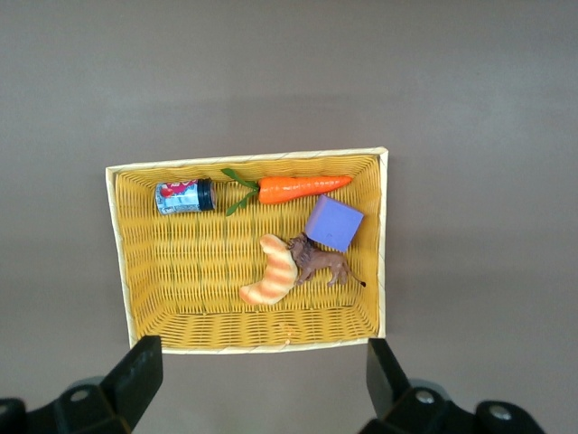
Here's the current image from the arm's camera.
What is the distance between the yellow basket at (185, 267) and the point at (226, 68), measured point to point? Give it in cm. Roughly is fine. Spell it out. Answer: thirty-one centimetres
distance from camera to the yellow basket at (185, 267)? Give it in cm. Roughly is fine. Spell it out. Answer: fifty-six centimetres
Which is closer to where the photo was taken from, the point at (226, 68) or the point at (301, 375)? Answer: the point at (226, 68)
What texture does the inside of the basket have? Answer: A woven, wicker-like texture
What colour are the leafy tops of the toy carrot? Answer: The leafy tops are green.
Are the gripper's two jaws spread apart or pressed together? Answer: The two jaws are spread apart.
